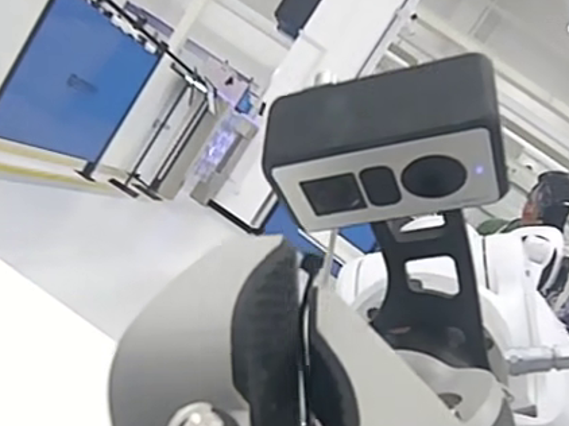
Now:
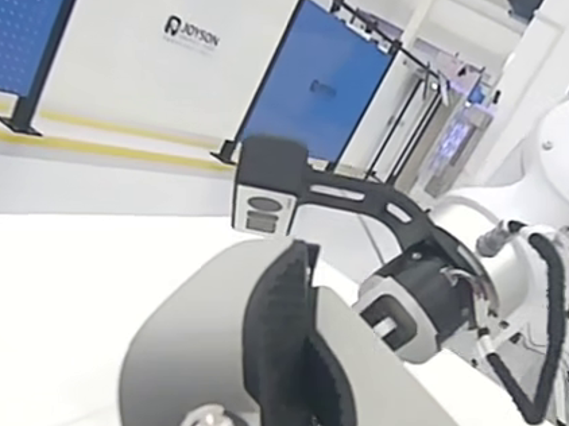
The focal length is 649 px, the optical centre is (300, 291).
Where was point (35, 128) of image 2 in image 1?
out of view
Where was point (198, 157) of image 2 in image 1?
out of view
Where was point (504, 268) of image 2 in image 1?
hidden
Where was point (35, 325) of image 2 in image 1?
out of view
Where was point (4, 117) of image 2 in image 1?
out of view
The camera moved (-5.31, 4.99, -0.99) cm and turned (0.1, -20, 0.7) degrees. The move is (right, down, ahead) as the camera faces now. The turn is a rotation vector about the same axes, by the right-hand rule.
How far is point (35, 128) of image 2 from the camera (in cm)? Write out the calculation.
Same point in image 1: out of view, so can't triangulate
Estimated depth ≈ 272.3 cm
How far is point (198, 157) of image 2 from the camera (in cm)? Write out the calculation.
Same point in image 1: out of view, so can't triangulate
Estimated depth ≈ 375.1 cm
